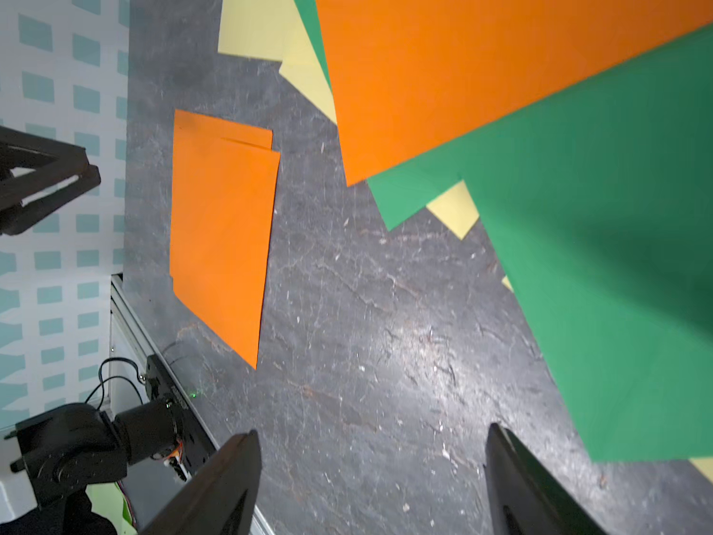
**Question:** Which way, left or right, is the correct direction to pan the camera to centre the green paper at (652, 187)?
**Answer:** right

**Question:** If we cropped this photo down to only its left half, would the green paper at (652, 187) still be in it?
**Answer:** no

